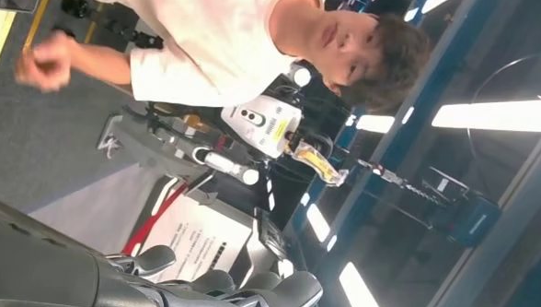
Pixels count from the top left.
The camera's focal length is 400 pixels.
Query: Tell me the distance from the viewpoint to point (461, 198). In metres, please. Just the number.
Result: 2.15
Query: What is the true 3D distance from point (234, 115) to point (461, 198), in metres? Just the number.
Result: 1.25
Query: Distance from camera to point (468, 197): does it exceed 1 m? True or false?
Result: true
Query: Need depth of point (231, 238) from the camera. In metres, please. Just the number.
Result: 7.84
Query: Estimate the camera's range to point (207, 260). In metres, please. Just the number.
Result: 7.81
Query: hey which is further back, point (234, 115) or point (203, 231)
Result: point (203, 231)
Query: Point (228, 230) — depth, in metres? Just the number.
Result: 7.84
